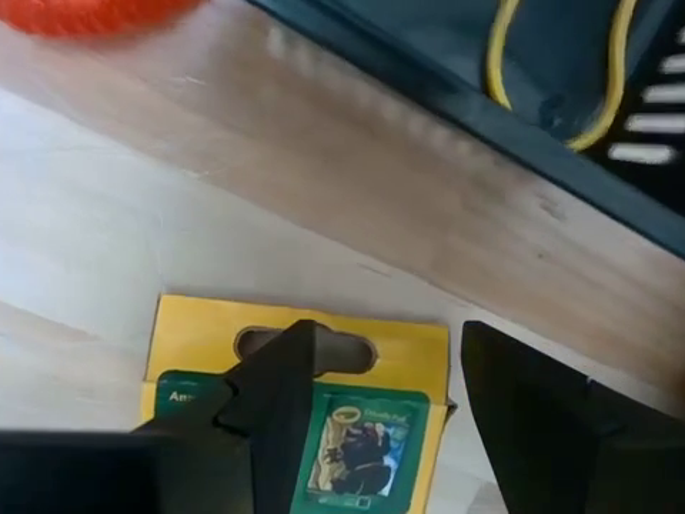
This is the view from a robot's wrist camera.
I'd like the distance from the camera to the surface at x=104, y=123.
9.8 centimeters
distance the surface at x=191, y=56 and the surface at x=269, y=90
1.7 centimeters
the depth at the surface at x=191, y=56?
9.6 centimeters
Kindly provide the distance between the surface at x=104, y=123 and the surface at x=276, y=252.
4.5 centimeters
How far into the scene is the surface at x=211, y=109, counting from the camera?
9.9 centimeters
